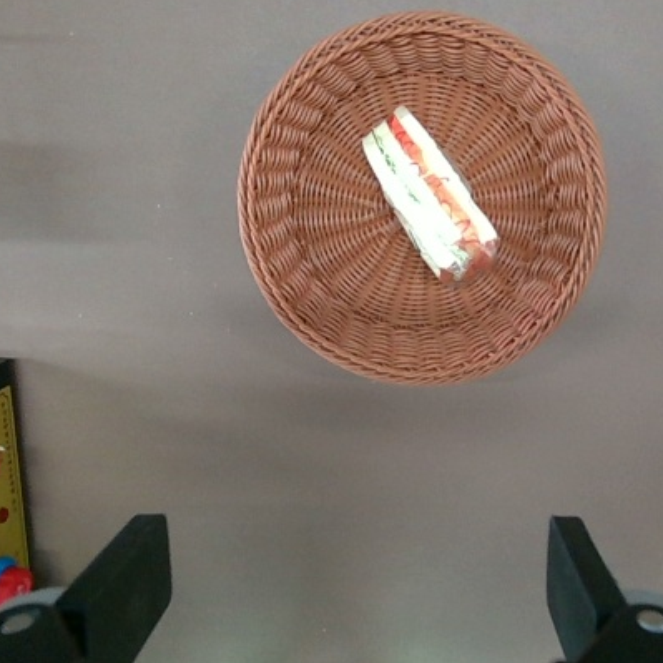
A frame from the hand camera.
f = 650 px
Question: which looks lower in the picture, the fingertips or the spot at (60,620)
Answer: the spot at (60,620)

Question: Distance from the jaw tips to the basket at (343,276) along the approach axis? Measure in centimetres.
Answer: 41.7

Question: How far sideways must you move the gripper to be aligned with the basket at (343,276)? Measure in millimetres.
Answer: left by 46

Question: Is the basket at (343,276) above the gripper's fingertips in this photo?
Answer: yes

